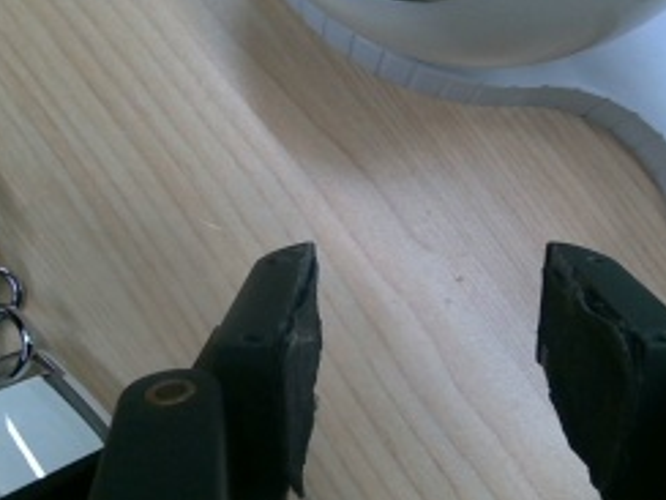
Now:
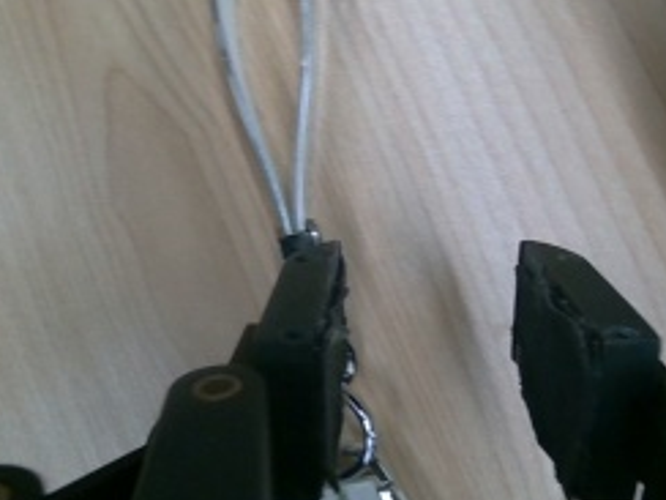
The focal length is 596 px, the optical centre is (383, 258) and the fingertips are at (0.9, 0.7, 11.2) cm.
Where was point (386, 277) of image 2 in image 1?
[36, 216]
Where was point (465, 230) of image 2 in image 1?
[94, 167]
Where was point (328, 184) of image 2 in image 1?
out of view
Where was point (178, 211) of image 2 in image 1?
out of view
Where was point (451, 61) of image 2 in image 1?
[56, 38]
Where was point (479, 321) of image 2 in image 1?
[121, 236]
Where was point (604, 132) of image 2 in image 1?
[192, 69]
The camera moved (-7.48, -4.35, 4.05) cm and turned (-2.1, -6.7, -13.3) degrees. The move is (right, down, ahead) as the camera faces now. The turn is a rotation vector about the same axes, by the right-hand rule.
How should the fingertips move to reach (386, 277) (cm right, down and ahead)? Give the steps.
Match in image 1: (36, 216)
Lens distortion: small
Corrected for the turn = (36, 216) rotated by (2.1, 6.7, 13.3) degrees = (142, 130)
Parallax in x = 142 - 386 = -244 px
Pixels from centre = 142 - 383 = -241 px
Depth = (focal length * move right - pixels from centre * move ahead) / parallax = (596 * (-7.48) - (-241) * 4.05) / (-244) = (-4458.08 - (-976.05)) / (-244) = -3482.03 / (-244) = 14.3 cm
Right of the camera = (x - centre x) * depth / focal length = (386 - 383) * 14.3 / 596 = 0.1 cm
Down from the camera = (y - centre y) * depth / focal length = (277 - 258) * 14.3 / 596 = 0.5 cm
From the fingertips = (right, down, depth) - fingertips = (0.1, 0.5, 14.3) - (0.9, 0.7, 11.2) = (-0.8, -0.2, 3.1) cm
Would the fingertips close on that exact spot? no
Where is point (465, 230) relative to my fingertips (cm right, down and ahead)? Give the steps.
Match in image 1: (94, 167)
Lens distortion: small
Corrected for the turn = (94, 167) rotated by (2.1, 6.7, 13.3) degrees = (203, 95)
Parallax in x = 203 - 465 = -262 px
Pixels from centre = 203 - 383 = -180 px
Depth = (focal length * move right - pixels from centre * move ahead) / parallax = (596 * (-7.48) - (-180) * 4.05) / (-262) = (-4458.08 - (-729)) / (-262) = -3729.08 / (-262) = 14.2 cm
Right of the camera = (x - centre x) * depth / focal length = (465 - 383) * 14.2 / 596 = 2.0 cm
Down from the camera = (y - centre y) * depth / focal length = (230 - 258) * 14.2 / 596 = -0.7 cm
From the fingertips = (right, down, depth) - fingertips = (2.0, -0.7, 14.2) - (0.9, 0.7, 11.2) = (1.1, -1.4, 3.0) cm
Would the fingertips close on that exact spot? no
